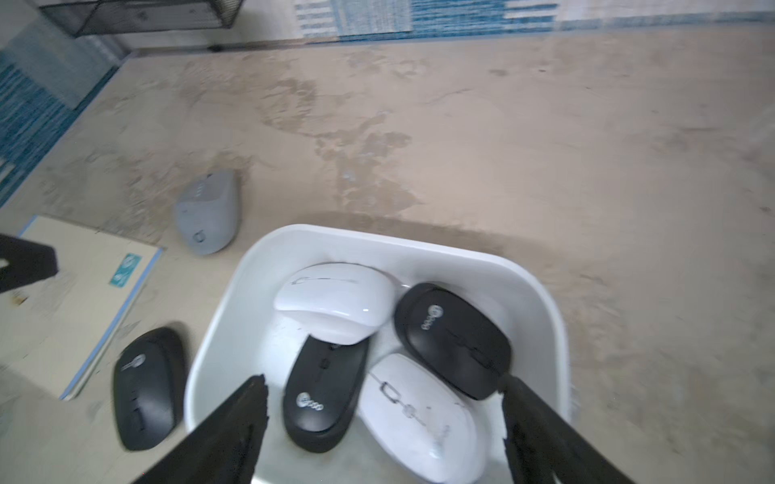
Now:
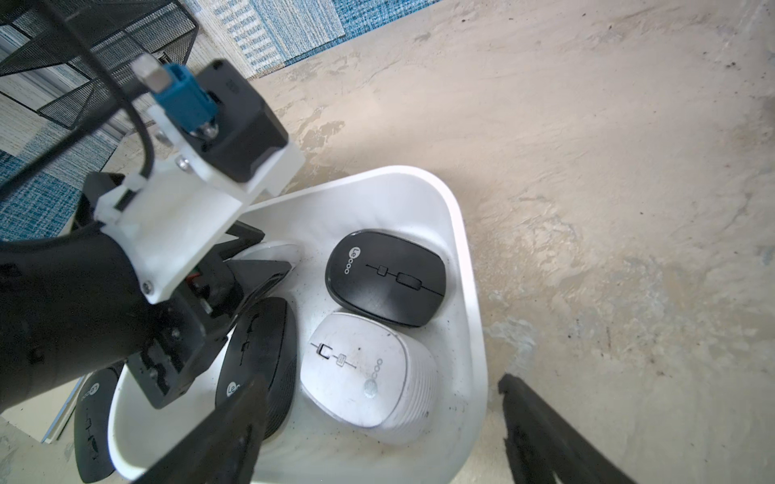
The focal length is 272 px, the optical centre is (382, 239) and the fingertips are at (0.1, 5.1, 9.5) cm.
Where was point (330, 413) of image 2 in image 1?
[389, 452]
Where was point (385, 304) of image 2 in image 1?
[454, 370]
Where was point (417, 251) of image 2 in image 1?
[492, 331]
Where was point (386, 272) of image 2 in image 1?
[463, 343]
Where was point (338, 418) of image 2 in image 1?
[396, 459]
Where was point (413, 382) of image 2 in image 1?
[474, 457]
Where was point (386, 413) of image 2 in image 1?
[447, 476]
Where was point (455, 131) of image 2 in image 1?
[526, 189]
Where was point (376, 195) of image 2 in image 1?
[466, 268]
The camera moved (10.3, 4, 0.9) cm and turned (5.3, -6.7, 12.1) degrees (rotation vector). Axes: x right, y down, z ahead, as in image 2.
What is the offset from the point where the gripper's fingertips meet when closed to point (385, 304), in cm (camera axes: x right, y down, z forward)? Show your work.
Match in image 1: (454, 370)
Lens distortion: small
Corrected for the turn = (454, 370) rotated by (-5.3, 6.7, -12.1) degrees = (525, 386)
Parallax in x = 525 - 385 = 140 px
Pixels from centre = 525 - 382 = 143 px
Depth = (focal length * move right - pixels from centre * move ahead) / parallax = (272 * 10.3 - 143 * 0.9) / 140 = (2801.6 - 128.7) / 140 = 2672.9 / 140 = 19.1 cm
Right of the camera ~ 0.2 cm
Down from the camera ~ 4.2 cm
Offset = (right, down, depth) - fingertips = (0.2, 4.2, 19.1) - (0.1, 5.1, 9.5) = (0.1, -0.9, 9.6) cm
Would the fingertips close on that exact spot? no
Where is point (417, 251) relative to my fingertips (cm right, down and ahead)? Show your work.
Match in image 1: (492, 331)
Lens distortion: small
Corrected for the turn = (492, 331) rotated by (-5.3, 6.7, -12.1) degrees = (557, 335)
Parallax in x = 557 - 417 = 140 px
Pixels from centre = 557 - 382 = 175 px
Depth = (focal length * move right - pixels from centre * move ahead) / parallax = (272 * 10.3 - 175 * 0.9) / 140 = (2801.6 - 157.5) / 140 = 2644.1 / 140 = 18.9 cm
Right of the camera = (x - centre x) * depth / focal length = (417 - 382) * 18.9 / 272 = 2.4 cm
Down from the camera = (y - centre y) * depth / focal length = (251 - 239) * 18.9 / 272 = 0.8 cm
Offset = (right, down, depth) - fingertips = (2.4, 0.8, 18.9) - (0.1, 5.1, 9.5) = (2.3, -4.3, 9.4) cm
Would the fingertips close on that exact spot? no
